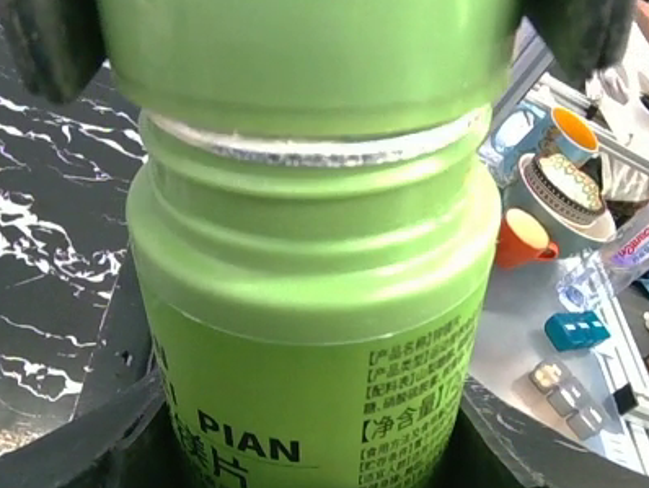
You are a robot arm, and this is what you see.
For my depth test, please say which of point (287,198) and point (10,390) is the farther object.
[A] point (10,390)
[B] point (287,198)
[A] point (10,390)

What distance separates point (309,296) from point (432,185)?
18 mm

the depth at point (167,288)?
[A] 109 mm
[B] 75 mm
[B] 75 mm

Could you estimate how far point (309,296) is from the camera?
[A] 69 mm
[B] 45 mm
[A] 69 mm

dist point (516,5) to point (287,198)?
30 mm

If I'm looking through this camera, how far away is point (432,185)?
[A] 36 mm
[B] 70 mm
[B] 70 mm

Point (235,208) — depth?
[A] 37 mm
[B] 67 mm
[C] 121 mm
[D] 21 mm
[B] 67 mm

